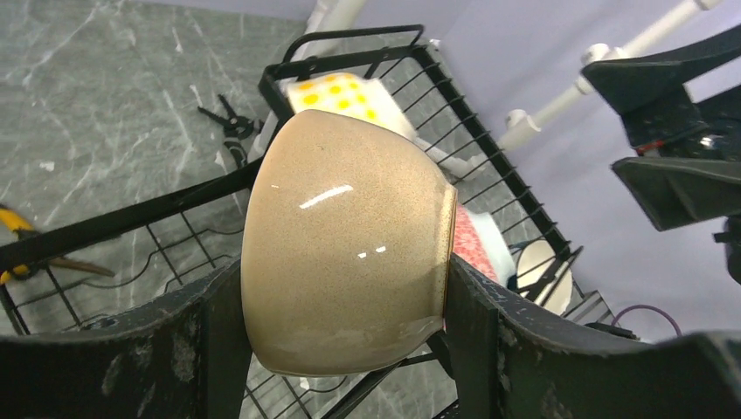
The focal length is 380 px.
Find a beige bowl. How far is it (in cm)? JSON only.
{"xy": [348, 226], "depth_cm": 11.5}
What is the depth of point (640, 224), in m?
0.72
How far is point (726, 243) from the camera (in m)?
0.35
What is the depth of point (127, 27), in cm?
52.5
